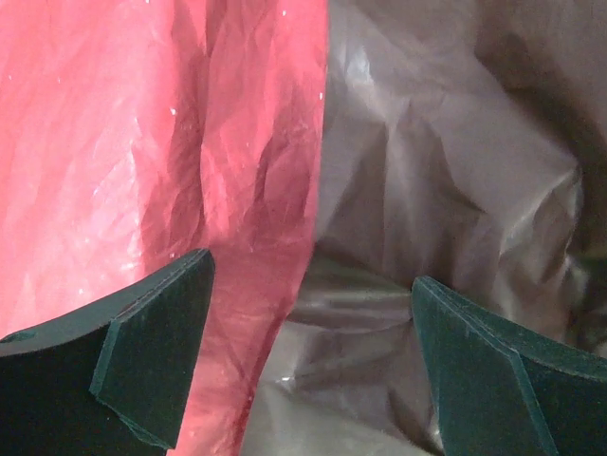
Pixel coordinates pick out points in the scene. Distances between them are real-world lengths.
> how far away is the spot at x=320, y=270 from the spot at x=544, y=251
Somewhere around 7.7 centimetres.
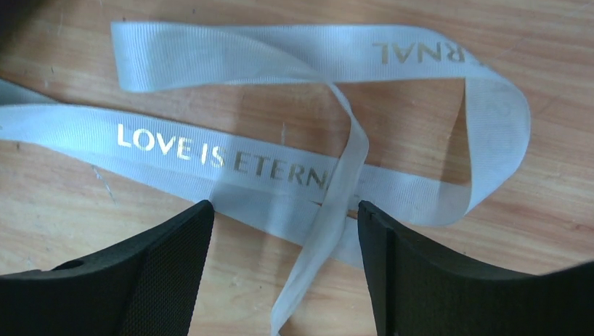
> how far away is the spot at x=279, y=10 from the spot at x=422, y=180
Somewhere around 10.0 centimetres.
